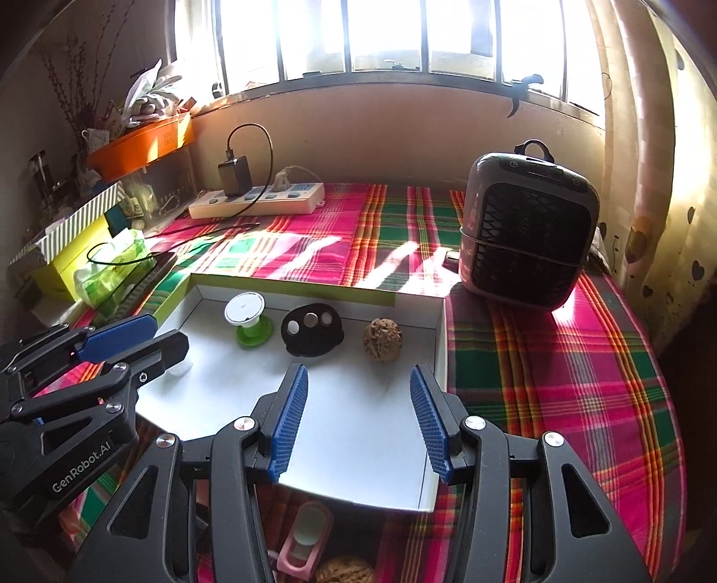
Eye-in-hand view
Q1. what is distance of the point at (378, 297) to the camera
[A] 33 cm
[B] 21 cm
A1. B

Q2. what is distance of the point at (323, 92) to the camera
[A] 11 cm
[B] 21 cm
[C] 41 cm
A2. C

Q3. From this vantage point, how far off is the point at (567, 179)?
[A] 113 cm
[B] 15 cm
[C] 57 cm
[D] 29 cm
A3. B

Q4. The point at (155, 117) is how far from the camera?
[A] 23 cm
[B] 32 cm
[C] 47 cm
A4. B

